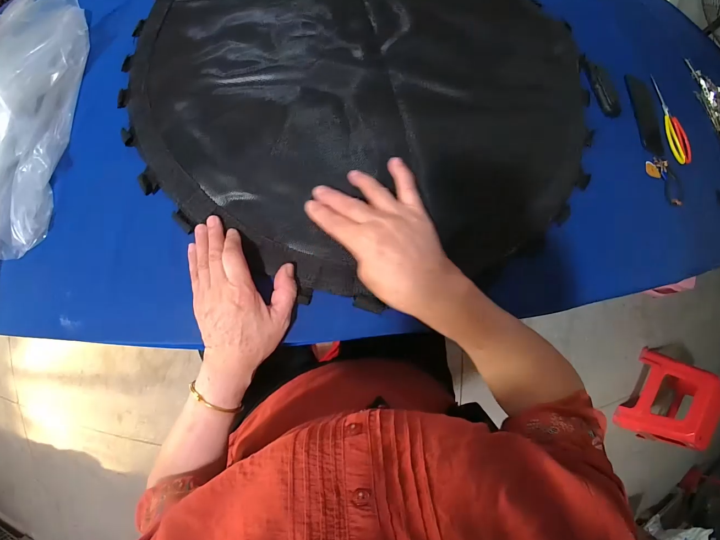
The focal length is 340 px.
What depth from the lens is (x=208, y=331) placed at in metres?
0.33

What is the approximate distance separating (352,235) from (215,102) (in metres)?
0.25

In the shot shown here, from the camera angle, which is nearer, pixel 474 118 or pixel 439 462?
pixel 439 462

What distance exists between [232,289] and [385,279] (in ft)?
0.50

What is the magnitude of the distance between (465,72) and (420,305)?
34.7cm

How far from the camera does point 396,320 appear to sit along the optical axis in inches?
15.02

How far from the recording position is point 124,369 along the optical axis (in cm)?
105.1

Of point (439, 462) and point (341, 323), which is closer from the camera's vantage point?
point (439, 462)

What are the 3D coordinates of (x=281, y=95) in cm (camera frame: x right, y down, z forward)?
(-9.5, -22.0, 37.9)

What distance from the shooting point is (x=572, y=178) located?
0.41 meters

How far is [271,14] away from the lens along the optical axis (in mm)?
391

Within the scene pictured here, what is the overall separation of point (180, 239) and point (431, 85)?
0.38 metres

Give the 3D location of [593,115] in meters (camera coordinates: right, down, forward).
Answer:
(0.398, -0.249, 0.423)

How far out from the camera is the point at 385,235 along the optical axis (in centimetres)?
32.0

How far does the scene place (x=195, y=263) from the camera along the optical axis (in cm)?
34.7

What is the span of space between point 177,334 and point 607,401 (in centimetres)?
201.7

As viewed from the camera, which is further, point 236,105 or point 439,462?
point 236,105

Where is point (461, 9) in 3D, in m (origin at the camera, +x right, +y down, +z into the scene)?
(0.181, -0.423, 0.419)

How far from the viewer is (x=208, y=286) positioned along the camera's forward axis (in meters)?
0.33

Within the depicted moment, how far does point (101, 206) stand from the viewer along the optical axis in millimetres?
343

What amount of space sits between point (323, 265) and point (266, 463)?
216 millimetres
